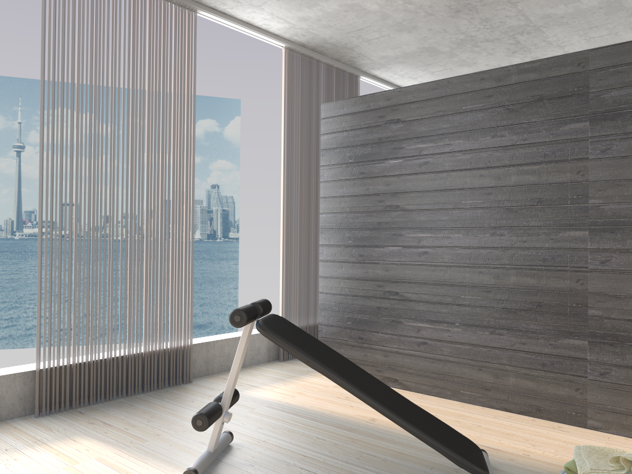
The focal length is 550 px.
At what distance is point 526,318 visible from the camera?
10.8 ft

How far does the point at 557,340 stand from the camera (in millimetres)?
3184

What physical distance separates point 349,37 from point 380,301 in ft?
7.39

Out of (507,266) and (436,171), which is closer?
(507,266)

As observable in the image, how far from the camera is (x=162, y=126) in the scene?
382 centimetres

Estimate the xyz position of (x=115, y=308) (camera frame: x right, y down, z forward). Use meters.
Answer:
(-1.29, 0.46, 3.54)

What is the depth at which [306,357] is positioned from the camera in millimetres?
2303

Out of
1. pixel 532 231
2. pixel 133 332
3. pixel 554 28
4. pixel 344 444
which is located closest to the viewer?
pixel 344 444

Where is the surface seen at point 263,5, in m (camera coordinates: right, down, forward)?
(-0.39, -1.70, 4.02)

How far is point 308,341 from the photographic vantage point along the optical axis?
250cm

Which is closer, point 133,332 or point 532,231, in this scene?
point 532,231

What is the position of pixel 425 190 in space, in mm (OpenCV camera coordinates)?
(753, -320, 3762)

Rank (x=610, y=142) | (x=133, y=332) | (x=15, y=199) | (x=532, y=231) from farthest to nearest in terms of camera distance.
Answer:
(x=15, y=199) > (x=133, y=332) > (x=532, y=231) > (x=610, y=142)

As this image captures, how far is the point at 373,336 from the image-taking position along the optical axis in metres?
4.02

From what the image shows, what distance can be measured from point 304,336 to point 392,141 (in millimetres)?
1910

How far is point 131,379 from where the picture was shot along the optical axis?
3.68 metres

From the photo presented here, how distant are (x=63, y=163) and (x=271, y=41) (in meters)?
29.3

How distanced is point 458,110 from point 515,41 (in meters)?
1.54

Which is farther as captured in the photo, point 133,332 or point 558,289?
point 133,332

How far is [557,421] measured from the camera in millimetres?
3182

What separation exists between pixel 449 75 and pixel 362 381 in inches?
163

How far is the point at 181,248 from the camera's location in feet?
12.9

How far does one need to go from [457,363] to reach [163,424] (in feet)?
6.13
